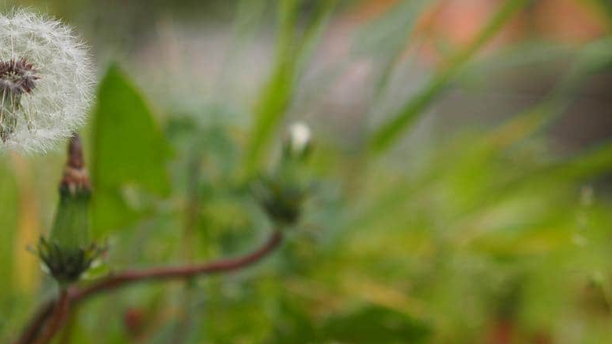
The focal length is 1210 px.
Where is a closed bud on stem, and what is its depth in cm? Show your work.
Pixel: (71, 222)
Opposite edges: (65, 284), (78, 134)
Apparent size = √((78 - 65)² + (284 - 134)²) = 151 px
Actual size ≈ 3.6 cm
Depth = focal length × actual size / apparent size = 1210 × 3.6 / 151 = 28.8 cm
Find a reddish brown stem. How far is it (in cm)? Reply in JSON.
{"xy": [113, 282], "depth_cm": 33.6}
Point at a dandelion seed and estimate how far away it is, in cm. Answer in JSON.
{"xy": [11, 81], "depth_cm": 28.3}
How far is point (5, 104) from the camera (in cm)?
28.4
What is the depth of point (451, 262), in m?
0.48
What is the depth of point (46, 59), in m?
0.29
